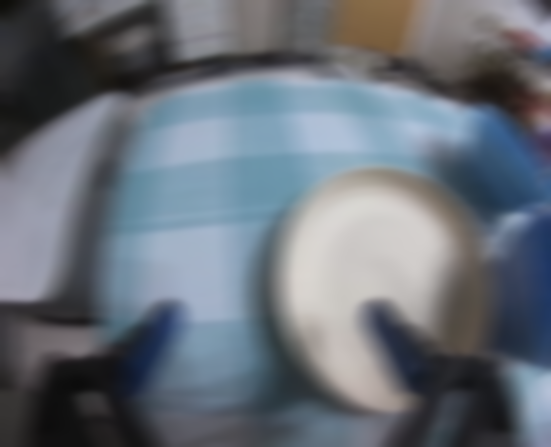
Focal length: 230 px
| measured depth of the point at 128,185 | 19.9cm |
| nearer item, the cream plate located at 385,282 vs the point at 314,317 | the point at 314,317 |
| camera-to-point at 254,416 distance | 11.4cm |
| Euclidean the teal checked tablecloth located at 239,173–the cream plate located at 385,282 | 15.8cm |
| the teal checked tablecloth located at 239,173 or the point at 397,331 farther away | the teal checked tablecloth located at 239,173 |
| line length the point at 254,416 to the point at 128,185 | 23.3cm |
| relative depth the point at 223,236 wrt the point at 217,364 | 4.6cm |
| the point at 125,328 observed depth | 13.6cm |
